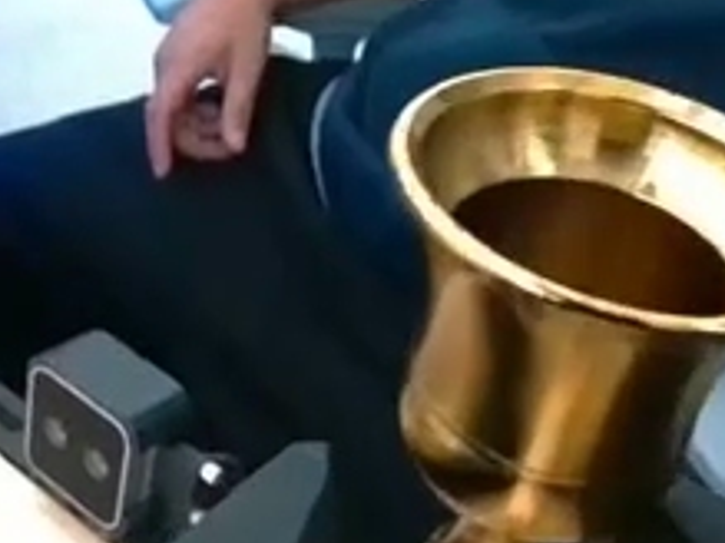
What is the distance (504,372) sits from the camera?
77 millimetres

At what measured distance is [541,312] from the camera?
0.236ft

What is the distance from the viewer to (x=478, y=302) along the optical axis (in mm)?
75

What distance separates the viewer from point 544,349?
74mm

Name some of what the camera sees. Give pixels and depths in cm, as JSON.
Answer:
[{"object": "shiny gold candle stick holder", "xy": [574, 342], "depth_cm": 7.2}]

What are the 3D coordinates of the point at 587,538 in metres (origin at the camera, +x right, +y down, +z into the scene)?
(0.018, 0.022, 0.087)

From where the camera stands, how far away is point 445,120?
8.8 cm

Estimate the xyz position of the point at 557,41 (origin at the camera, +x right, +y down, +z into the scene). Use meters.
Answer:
(0.104, -0.123, 0.576)

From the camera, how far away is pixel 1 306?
25.99 inches

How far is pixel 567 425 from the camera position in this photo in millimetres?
77

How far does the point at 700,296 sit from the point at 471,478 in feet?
0.08

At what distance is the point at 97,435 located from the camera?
0.30m
